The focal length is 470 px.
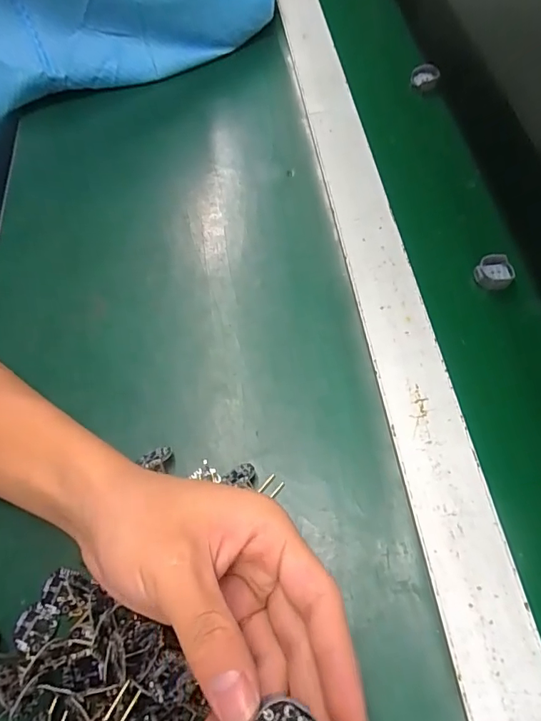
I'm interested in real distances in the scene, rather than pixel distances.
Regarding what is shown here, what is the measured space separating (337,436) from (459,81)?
1.05 metres

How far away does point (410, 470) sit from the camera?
0.30m

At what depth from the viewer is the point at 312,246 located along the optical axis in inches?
15.55

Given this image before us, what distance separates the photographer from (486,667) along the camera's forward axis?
0.25m

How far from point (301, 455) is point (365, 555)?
71 millimetres

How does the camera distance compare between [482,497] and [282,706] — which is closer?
[282,706]

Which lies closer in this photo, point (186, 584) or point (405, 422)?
point (186, 584)

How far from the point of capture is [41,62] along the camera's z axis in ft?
1.58

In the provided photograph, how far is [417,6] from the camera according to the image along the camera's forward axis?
1.17 meters

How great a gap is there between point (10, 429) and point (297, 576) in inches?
6.72

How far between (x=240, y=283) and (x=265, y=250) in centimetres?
3.9

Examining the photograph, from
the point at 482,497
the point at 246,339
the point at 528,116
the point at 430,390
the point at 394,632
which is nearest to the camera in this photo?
the point at 394,632

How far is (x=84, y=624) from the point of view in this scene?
26.6 cm

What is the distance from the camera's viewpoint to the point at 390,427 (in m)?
0.31

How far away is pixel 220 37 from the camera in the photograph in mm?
516

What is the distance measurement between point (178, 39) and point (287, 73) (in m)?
0.12

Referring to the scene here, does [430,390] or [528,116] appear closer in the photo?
[430,390]

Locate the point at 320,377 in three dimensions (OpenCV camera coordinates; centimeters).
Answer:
(3.6, 1.3, 33.5)

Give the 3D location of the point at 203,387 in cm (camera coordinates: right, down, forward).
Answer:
(-4.8, 2.0, 33.4)

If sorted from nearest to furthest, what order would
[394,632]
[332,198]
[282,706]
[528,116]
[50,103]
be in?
[282,706] → [394,632] → [332,198] → [50,103] → [528,116]

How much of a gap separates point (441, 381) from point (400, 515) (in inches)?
3.82

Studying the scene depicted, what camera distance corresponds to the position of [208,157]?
45.8 centimetres

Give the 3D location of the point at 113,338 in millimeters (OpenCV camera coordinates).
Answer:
(-120, -17, 360)
